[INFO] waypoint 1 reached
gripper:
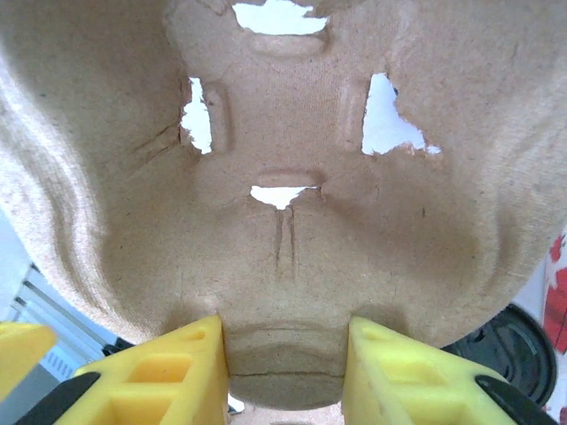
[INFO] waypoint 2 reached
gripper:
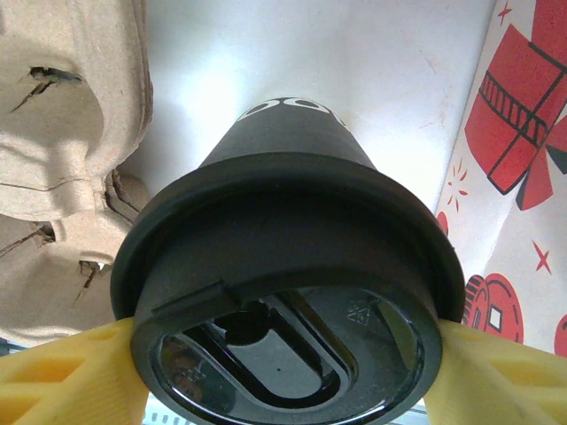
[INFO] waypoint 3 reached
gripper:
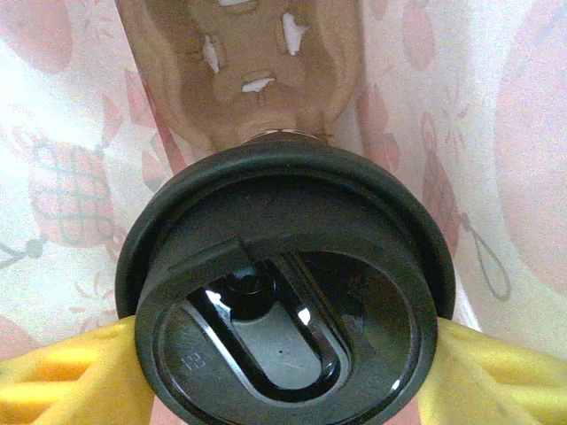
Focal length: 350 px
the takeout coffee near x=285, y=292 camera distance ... 7.4 cm
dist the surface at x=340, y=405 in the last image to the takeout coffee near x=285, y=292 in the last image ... 3.7 cm
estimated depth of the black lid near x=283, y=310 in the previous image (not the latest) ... 6.9 cm
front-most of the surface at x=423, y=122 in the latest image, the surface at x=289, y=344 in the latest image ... the surface at x=289, y=344 in the latest image
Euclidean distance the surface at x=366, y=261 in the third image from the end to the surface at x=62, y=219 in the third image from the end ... 7.2 cm
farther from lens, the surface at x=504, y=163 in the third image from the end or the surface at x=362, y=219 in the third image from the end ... the surface at x=362, y=219 in the third image from the end
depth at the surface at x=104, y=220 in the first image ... 7.6 cm
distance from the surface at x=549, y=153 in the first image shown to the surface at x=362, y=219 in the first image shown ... 4.6 cm
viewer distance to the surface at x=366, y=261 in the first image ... 9.2 cm
